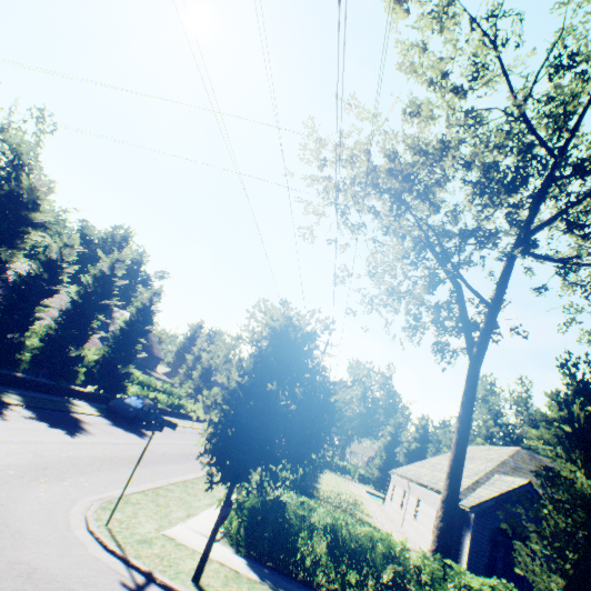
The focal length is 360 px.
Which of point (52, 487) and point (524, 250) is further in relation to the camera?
point (524, 250)

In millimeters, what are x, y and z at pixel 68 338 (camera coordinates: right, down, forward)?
(-15313, 2824, 25228)

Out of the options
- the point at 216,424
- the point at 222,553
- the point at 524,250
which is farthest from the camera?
the point at 524,250

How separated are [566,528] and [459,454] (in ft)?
19.9

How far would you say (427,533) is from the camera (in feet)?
71.1

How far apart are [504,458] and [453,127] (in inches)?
800

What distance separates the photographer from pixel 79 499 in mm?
9768

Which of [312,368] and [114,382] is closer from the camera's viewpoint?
[312,368]

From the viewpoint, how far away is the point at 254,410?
8.54 m

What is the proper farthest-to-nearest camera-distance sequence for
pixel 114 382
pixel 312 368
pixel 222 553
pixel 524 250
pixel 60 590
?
pixel 114 382
pixel 524 250
pixel 222 553
pixel 312 368
pixel 60 590

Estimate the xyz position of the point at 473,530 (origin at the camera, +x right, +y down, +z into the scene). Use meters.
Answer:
(8.65, 11.28, 17.27)

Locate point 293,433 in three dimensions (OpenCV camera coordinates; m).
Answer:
(0.00, 3.01, 7.98)

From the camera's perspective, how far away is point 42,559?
667cm

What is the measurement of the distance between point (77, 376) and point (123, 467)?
542 inches

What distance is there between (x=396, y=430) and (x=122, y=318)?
4919 cm

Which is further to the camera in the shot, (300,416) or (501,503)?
(501,503)

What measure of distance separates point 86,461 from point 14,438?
7.71 ft

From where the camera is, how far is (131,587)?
6.88 metres

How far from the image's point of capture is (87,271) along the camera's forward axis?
68839mm

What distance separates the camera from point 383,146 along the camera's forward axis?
14.8 metres

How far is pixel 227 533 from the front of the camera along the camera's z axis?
35.3ft

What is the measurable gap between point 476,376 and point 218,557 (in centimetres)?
1079

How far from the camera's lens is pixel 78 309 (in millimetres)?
25623
